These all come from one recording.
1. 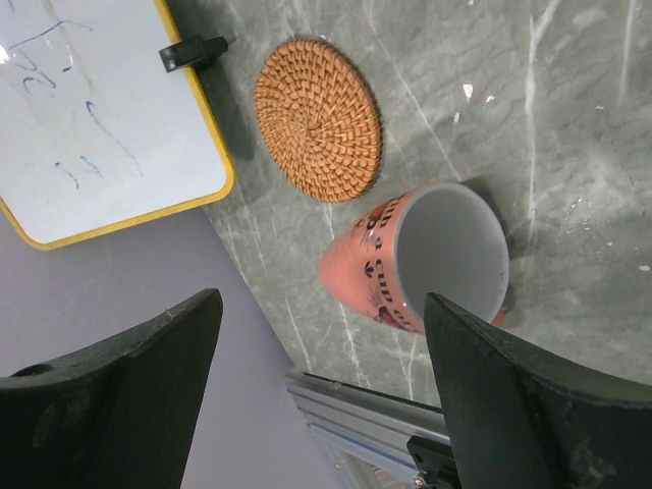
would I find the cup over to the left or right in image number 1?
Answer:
Right
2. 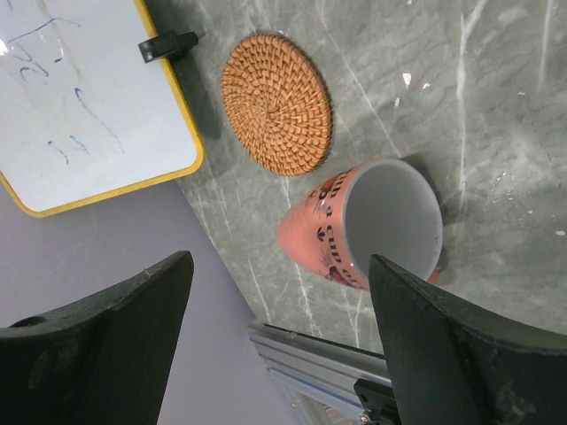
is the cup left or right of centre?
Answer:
Right
